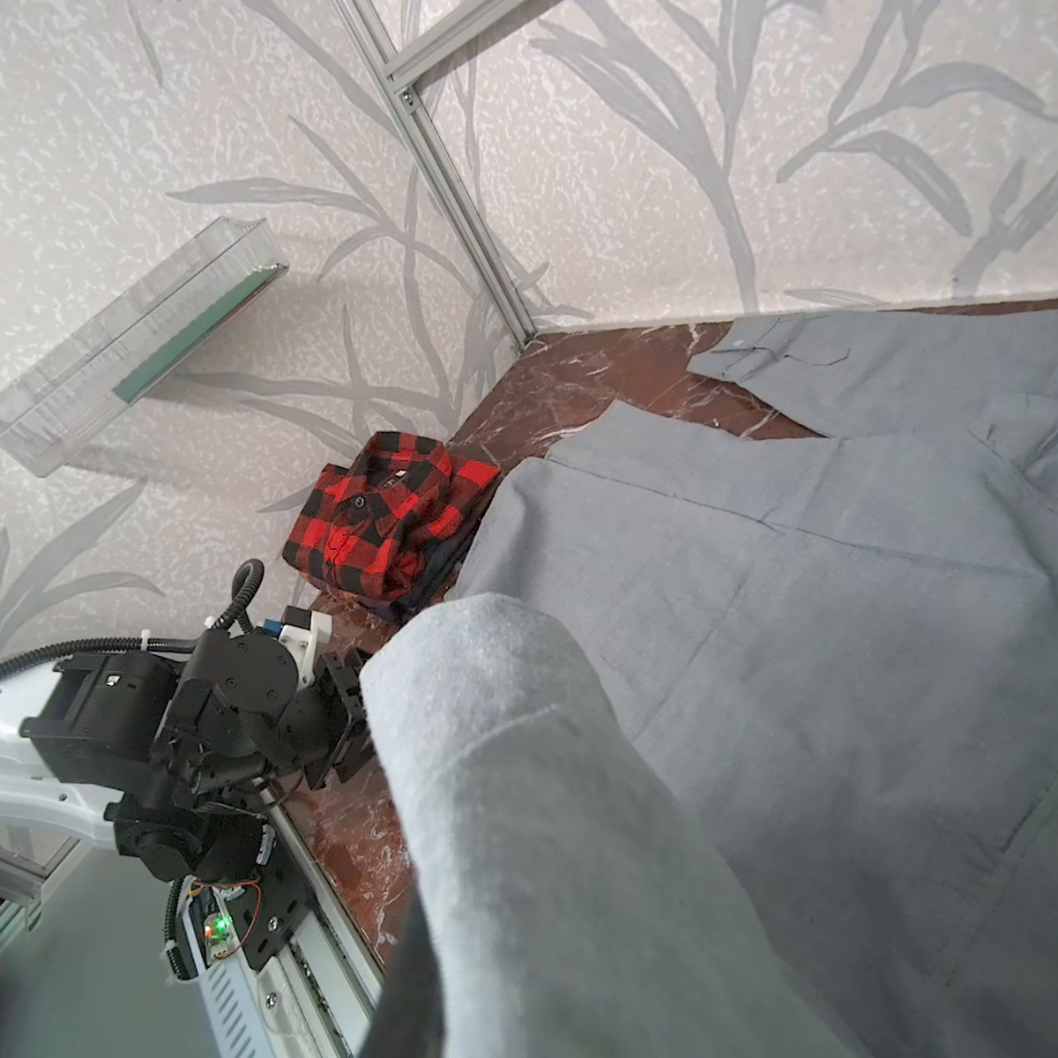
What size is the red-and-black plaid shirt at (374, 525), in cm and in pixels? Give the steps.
Physical span ≈ 20.9 cm
Edge pixels: (331, 591), (432, 440)
Span in the image = √((432 − 331)² + (591 − 440)²) = 182 px
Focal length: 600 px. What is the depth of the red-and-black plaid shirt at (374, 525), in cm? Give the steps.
Distance = focal length × physical span ÷ span in the image = 600 × 20.9 ÷ 182 = 68.9 cm
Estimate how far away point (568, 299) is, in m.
0.924
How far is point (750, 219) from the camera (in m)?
0.646
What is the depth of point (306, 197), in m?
0.797
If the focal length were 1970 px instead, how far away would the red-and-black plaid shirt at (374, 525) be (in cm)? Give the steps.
Distance = focal length × physical span ÷ span in the image = 1970 × 20.9 ÷ 182 = 226.2 cm
